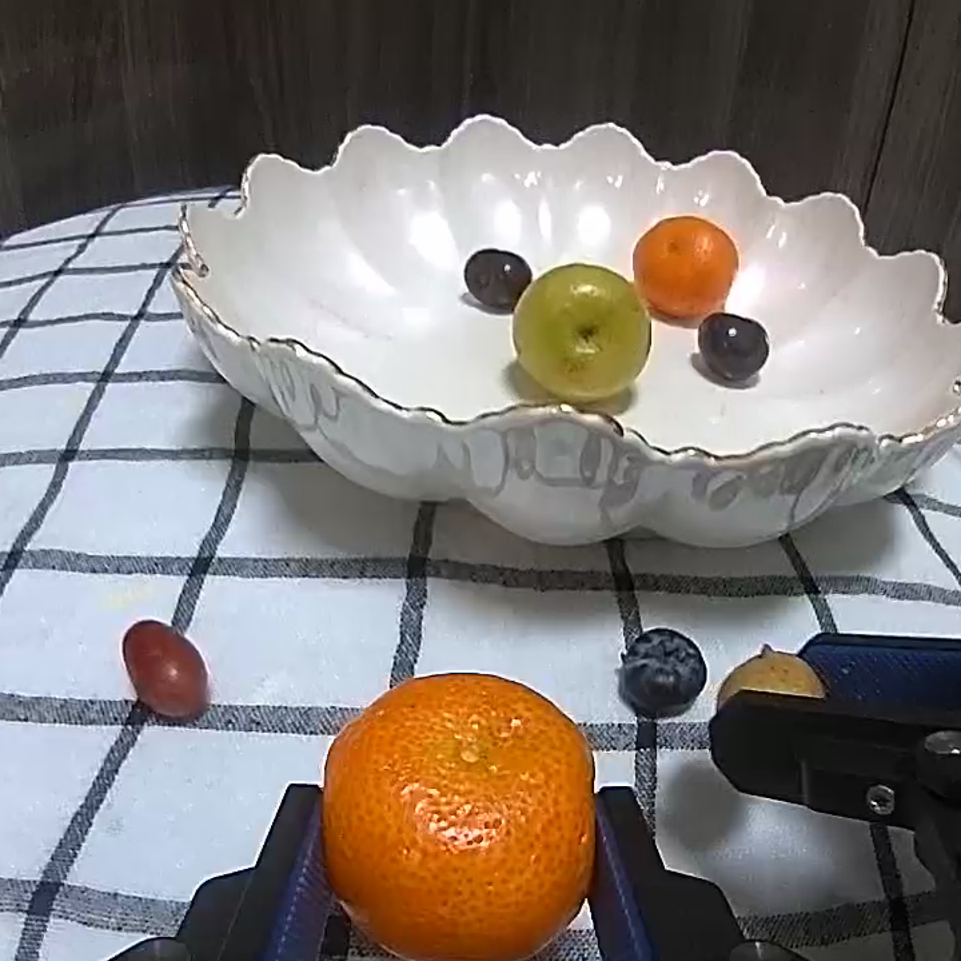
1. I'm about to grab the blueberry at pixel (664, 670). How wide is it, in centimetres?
Close to 2.1 centimetres.
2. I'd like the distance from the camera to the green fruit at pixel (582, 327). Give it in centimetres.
I'd estimate 25.5 centimetres.
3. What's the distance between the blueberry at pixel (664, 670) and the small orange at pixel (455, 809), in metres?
Close to 0.103 metres.
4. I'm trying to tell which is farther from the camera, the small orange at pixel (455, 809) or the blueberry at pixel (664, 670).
The blueberry lies farther out.
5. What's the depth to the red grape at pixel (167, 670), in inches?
7.3 inches or so.
